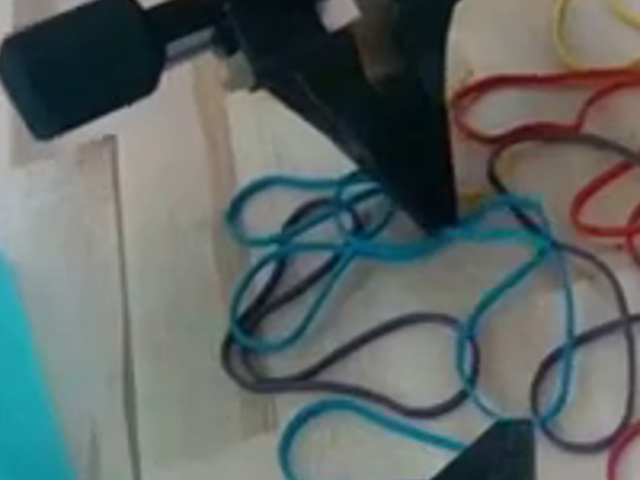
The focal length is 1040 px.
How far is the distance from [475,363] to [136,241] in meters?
0.140

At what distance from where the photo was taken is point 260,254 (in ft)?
1.181

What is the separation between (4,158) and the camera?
1.439 feet

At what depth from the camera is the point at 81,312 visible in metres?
0.372

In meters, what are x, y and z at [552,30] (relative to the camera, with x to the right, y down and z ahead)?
(0.086, -0.078, 0.378)

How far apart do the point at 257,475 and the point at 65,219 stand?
0.466 ft

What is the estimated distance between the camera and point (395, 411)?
30.2 centimetres

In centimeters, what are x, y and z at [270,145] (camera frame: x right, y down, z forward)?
(-1.6, -3.4, 39.1)

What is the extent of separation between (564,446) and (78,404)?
6.20 inches

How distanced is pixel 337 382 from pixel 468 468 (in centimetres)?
22.6

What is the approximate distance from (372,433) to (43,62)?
0.430ft

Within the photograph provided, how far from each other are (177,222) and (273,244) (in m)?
0.041

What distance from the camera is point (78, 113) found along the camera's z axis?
0.284 metres

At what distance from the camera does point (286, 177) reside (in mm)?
376

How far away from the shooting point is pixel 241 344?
1.106 feet

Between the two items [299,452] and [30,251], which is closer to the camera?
[299,452]

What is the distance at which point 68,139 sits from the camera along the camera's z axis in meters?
0.432

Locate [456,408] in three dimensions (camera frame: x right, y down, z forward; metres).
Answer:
(0.039, 0.048, 0.296)

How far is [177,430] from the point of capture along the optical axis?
1.073 feet
